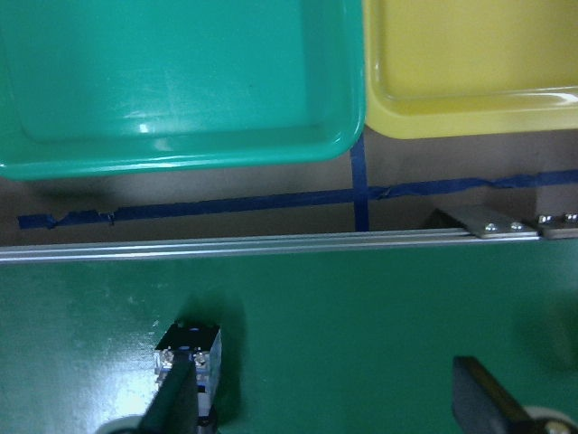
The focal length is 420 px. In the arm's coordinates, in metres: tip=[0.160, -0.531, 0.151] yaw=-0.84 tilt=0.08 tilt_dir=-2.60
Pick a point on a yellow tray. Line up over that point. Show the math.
Yellow tray: at (456, 67)
Spot straight below the gripper: (313, 288)
Offset right in the image ≈ 0.096 m
Offset up in the image ≈ 0.128 m
Image right, in the arm's axes = (cos(yaw), sin(yaw)) = (cos(-0.84), sin(-0.84)) = (0.667, -0.745)
Image up, in the arm's axes = (-sin(yaw), cos(yaw)) = (0.745, 0.667)
Move = offset right × image right + offset up × image up = 0.096 × (0.667, -0.745) + 0.128 × (0.745, 0.667) = (0.159, 0.014) m
New position = tip + move = (0.160, -0.531) + (0.159, 0.014) = (0.319, -0.517) m
Distance to move = √(0.159² + 0.014²) = 0.160 m
Lined up already (within 0.02 m)? 0.160 ≥ 0.02, so no
